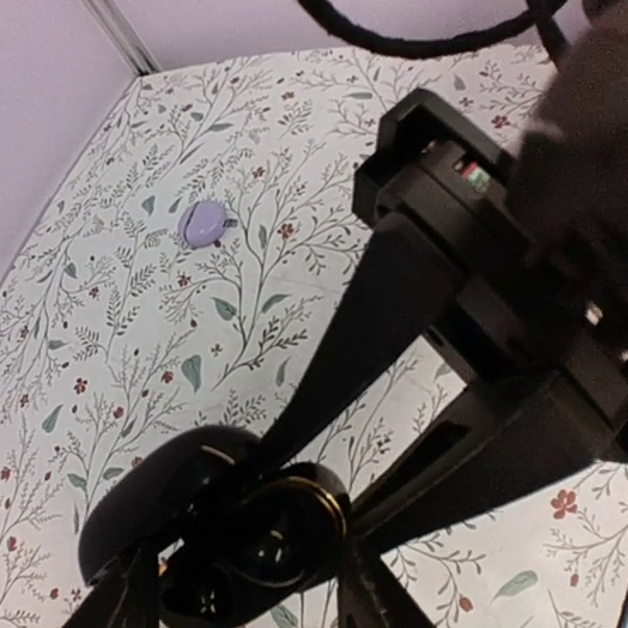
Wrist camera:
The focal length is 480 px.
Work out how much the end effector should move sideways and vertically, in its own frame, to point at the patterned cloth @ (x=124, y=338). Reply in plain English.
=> It's 4.6in left and 4.9in down.
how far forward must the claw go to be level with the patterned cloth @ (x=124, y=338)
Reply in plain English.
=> Roughly 13.0in.
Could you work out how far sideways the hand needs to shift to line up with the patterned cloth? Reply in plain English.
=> 4.6in left or so.
